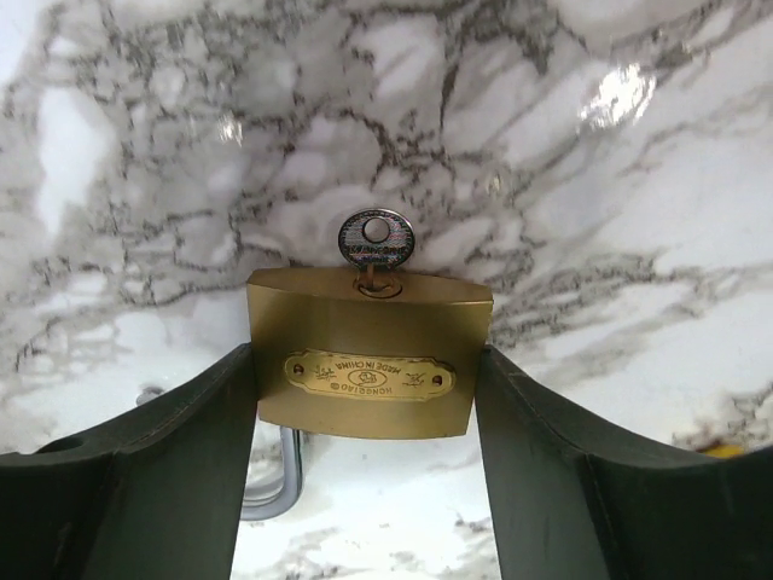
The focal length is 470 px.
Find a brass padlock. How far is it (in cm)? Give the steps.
Position in the image: (368, 349)
Endpoints: (250, 323), (489, 323)
Span in the image = 489 − 250 = 239 px
Actual span ≈ 6.7 cm
Depth = focal length × actual span / span in the image = 470 × 6.7 / 239 = 13.2 cm
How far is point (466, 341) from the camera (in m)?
0.133
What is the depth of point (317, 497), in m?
0.193
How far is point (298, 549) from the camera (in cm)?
21.2
